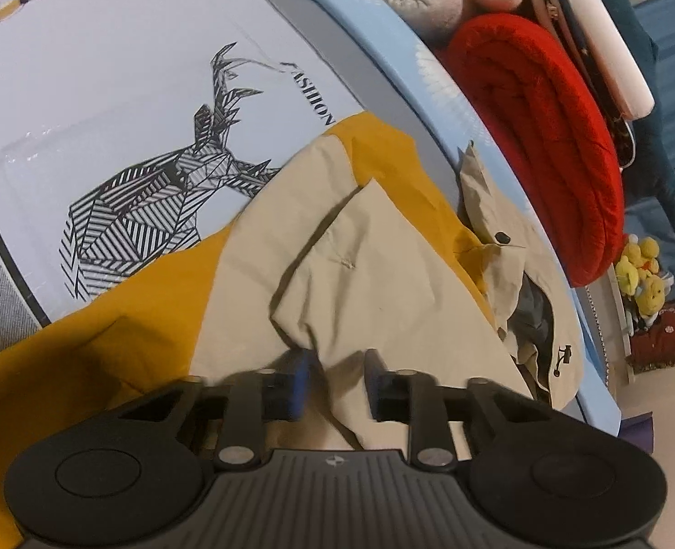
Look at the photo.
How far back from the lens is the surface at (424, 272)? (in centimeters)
19.2
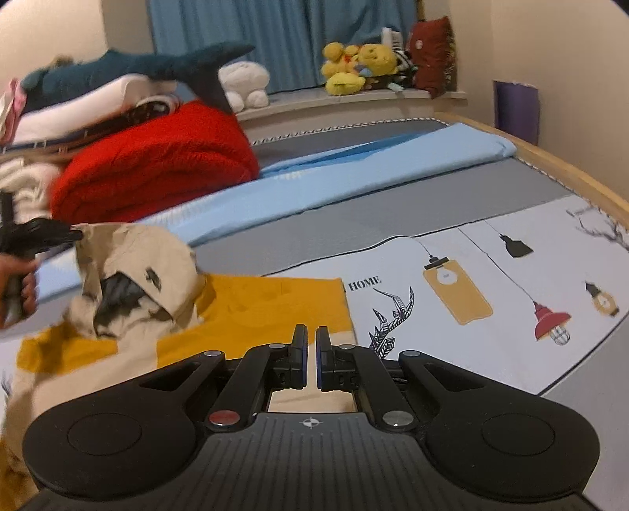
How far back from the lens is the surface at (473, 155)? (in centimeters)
67.2
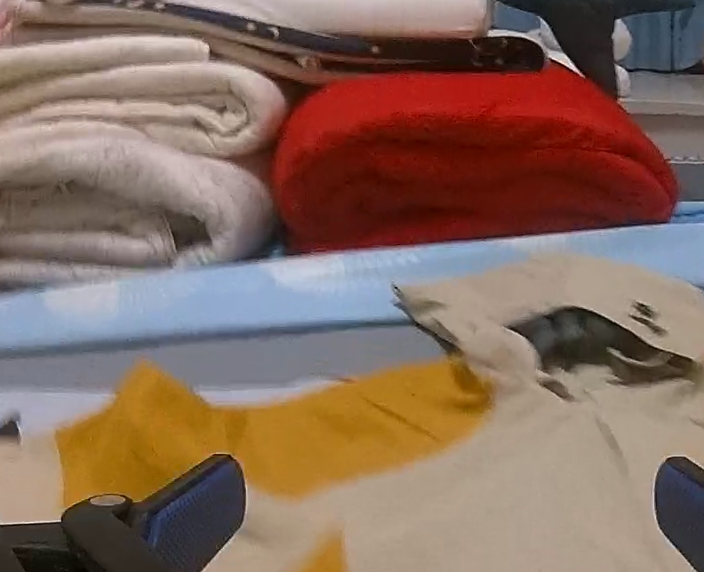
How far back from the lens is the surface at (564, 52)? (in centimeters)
103.9
